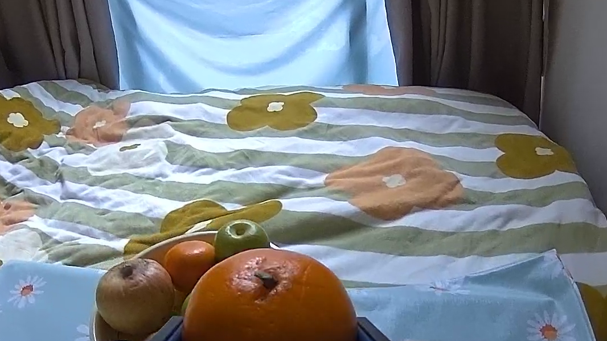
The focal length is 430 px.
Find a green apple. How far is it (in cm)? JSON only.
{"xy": [239, 235], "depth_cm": 39.8}
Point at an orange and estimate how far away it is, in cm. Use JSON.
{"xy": [267, 320], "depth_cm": 11.4}
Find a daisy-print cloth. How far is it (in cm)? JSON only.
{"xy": [527, 304], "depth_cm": 35.8}
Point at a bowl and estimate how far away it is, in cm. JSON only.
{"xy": [100, 332], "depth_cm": 36.0}
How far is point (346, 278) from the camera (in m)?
0.672
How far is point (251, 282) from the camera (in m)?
0.121
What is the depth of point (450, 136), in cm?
100.1
